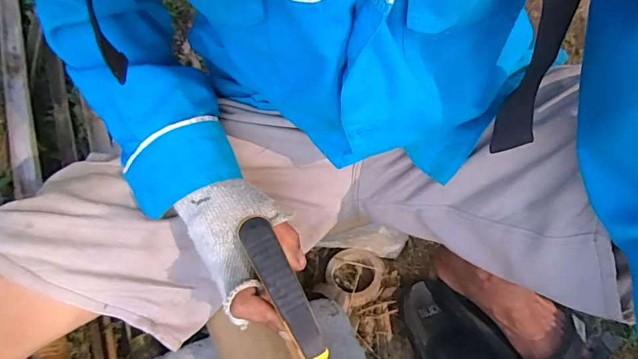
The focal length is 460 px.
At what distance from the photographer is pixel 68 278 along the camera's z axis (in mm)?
402

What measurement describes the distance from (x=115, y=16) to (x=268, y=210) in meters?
0.210

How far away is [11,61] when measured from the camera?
0.850 m

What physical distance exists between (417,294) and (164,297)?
35.6cm

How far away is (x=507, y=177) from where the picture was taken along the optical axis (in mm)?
424

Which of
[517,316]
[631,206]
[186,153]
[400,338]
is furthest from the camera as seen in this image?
[400,338]

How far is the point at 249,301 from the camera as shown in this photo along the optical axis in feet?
1.146

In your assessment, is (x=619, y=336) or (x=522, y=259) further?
(x=619, y=336)

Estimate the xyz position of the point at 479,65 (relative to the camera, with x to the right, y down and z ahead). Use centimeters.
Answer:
(12.6, -8.9, 35.9)

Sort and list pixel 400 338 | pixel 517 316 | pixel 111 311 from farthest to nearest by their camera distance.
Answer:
pixel 400 338 → pixel 517 316 → pixel 111 311

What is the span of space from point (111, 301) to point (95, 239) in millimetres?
62

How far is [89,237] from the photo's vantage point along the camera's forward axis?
408 millimetres

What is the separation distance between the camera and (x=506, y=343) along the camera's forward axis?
0.594 meters

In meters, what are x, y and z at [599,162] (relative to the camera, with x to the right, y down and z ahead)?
(0.191, -0.012, 0.310)

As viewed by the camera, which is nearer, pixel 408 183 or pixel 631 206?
pixel 631 206

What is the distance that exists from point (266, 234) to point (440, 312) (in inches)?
14.91

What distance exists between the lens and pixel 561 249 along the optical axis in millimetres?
385

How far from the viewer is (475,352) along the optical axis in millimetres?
594

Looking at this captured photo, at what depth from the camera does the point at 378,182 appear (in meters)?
0.473

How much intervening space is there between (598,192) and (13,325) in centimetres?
48.1

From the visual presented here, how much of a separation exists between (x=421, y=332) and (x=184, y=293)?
12.76 inches

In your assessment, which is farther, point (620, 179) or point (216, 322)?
point (216, 322)

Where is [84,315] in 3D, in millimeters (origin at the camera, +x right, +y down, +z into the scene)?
(-222, 129, 432)
